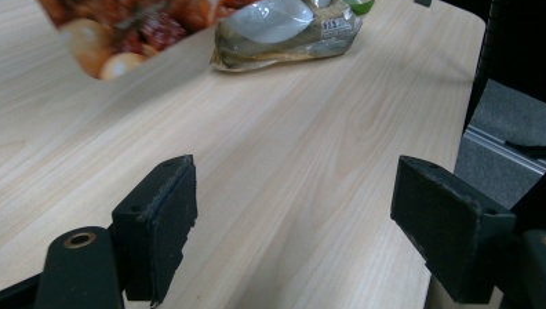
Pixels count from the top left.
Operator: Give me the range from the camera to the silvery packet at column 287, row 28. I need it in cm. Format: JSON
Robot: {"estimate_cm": 24.2}
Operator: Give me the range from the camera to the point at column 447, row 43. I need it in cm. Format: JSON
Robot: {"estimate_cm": 33.3}
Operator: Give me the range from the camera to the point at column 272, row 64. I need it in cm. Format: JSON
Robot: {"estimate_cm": 25.8}
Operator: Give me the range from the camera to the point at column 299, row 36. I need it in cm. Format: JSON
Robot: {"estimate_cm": 25.0}
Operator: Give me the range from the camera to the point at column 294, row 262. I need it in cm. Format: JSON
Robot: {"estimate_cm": 15.8}
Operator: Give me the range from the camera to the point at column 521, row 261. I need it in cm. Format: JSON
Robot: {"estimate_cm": 6.4}
